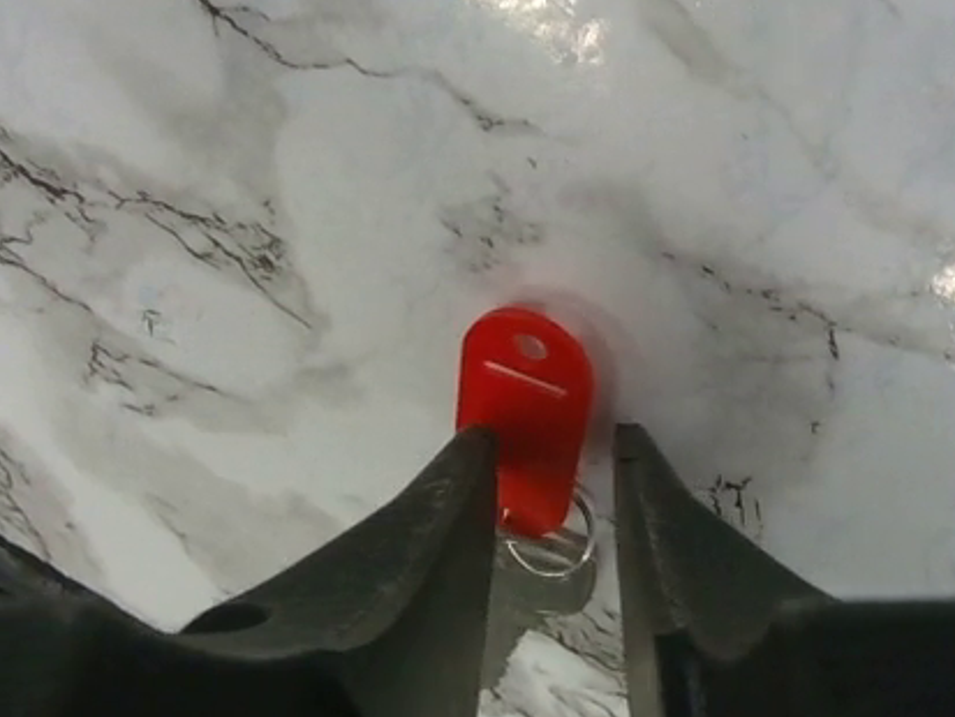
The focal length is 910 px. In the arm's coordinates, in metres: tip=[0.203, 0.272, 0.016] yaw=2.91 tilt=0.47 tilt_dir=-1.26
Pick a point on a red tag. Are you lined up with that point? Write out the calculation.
Red tag: pixel (523, 368)
Going straight down, the gripper lands at: (551, 446)
Error right in the picture ≈ -0.004 m
Error up in the picture ≈ 0.013 m
Picture right, in the arm's axes = (cos(yaw), sin(yaw)) = (cos(2.91), sin(2.91)) = (-0.973, 0.230)
Picture up, in the arm's axes = (-sin(yaw), cos(yaw)) = (-0.230, -0.973)
Move = error right × picture right + error up × picture up = -0.004 × (-0.973, 0.230) + 0.013 × (-0.230, -0.973) = (0.001, -0.014) m
Target = tip + move = (0.203, 0.272) + (0.001, -0.014) = (0.204, 0.258) m
Distance to move = √(0.001² + (-0.014)²) = 0.014 m
Lined up (within 0.02 m)? 0.014 < 0.02, so yes
